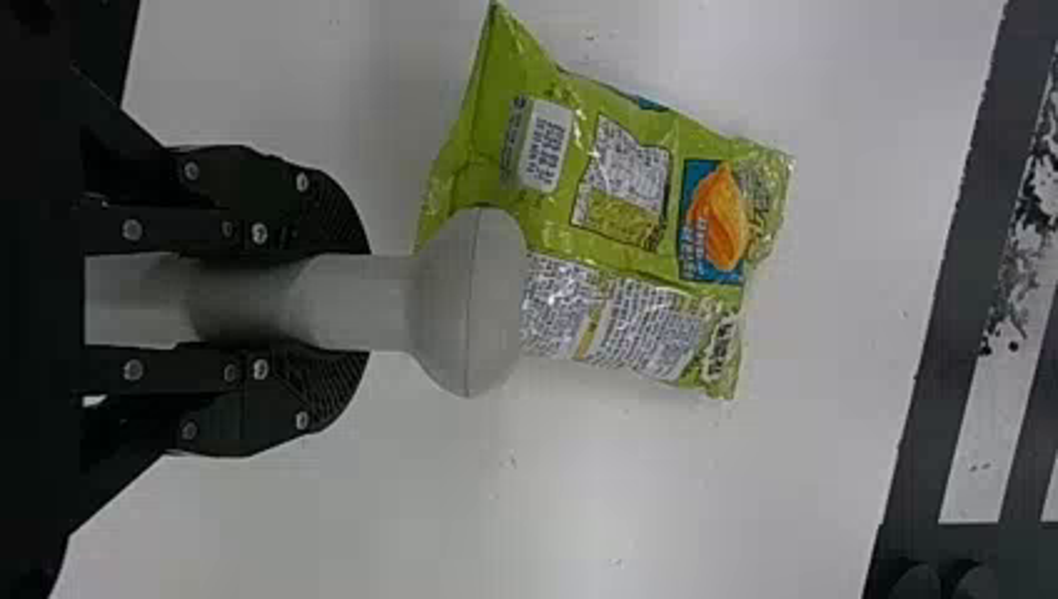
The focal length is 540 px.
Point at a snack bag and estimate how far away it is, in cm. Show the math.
Position in the image: (645, 198)
Endpoints: (556, 355), (647, 101)
Span in pixels = sqrt((647 - 556)^2 + (355 - 101)^2) = 270 px
Physical span ≈ 14.5 cm
Distance from the camera = focal length * physical span / span in pixels = 540 * 14.5 / 270 = 29.0 cm
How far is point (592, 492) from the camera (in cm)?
35.2
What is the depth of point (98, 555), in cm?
24.4
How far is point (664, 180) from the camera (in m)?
0.295
